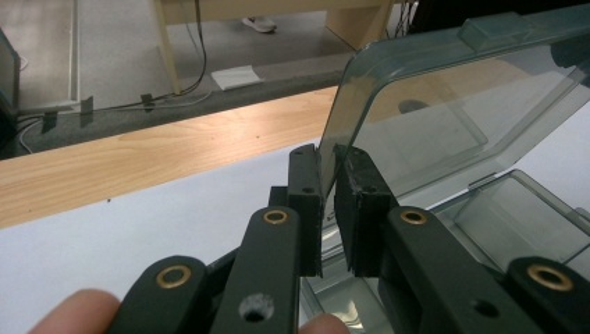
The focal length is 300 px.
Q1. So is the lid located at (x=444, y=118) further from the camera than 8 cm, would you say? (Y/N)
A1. Y

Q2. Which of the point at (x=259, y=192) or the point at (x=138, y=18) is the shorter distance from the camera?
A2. the point at (x=259, y=192)

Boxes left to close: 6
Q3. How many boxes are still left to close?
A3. There are 6 boxes left to close.

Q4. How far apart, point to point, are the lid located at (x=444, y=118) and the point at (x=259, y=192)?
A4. 14.9 cm

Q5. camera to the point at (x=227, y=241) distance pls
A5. 21.9 cm

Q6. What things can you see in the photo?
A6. There is a black gripper, a clear plastic box, a light wooden table edge, a white surface, cables on the floor and part of a hand.

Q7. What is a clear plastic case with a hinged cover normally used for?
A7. Storing small items

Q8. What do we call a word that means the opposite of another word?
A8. A word that means the opposite of another is called an antonym.

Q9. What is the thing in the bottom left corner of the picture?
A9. A person's fingertip

